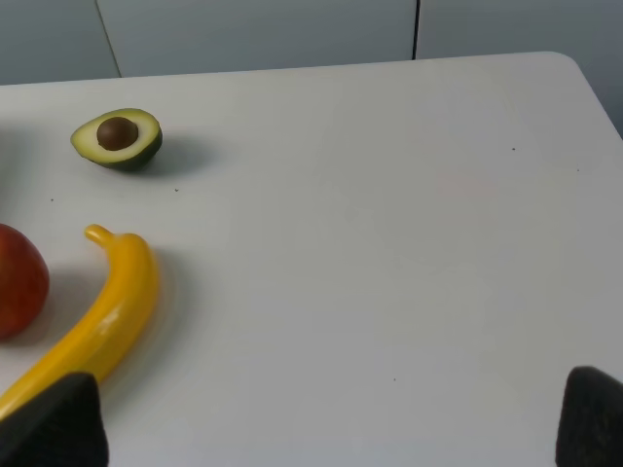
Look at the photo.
**Is the apple at (20,282) located at a straight-line distance of at most 0.22m from the gripper's fingertips? True or false?**
false

**Would going 0.44m forward take the gripper's fingertips beyond the banana at (108,311)? True or false?**
true

**Determine whether the banana at (108,311) lies to the right or left of the gripper in image coordinates.**
left

